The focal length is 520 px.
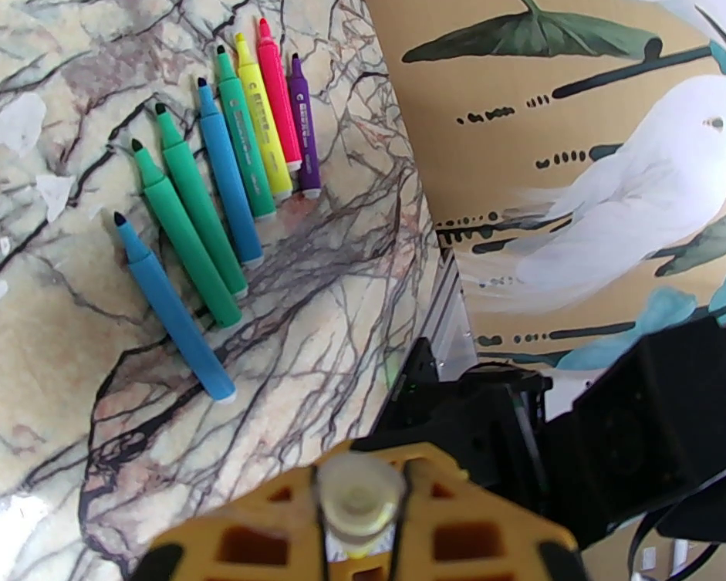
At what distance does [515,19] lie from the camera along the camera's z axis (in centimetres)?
58.2

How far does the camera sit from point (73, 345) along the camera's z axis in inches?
8.03

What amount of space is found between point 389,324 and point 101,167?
35.0 cm

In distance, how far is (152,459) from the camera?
23.7 cm

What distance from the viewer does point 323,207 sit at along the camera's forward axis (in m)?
0.426

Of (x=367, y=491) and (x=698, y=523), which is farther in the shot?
(x=698, y=523)

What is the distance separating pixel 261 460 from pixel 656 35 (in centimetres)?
66.4

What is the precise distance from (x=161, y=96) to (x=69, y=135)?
0.241ft

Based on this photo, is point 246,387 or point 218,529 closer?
point 218,529

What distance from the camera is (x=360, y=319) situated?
18.42 inches

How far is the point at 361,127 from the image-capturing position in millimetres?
512

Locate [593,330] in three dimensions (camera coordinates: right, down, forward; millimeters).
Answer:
(373, 72, 775)

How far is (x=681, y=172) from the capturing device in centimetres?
60.8

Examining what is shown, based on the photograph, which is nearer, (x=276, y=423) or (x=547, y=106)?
(x=276, y=423)

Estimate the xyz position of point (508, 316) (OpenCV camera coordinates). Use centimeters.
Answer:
(23.4, 4.5, 81.0)

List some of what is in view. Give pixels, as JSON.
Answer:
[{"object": "clear cap", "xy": [360, 497]}]

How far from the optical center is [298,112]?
1.255ft
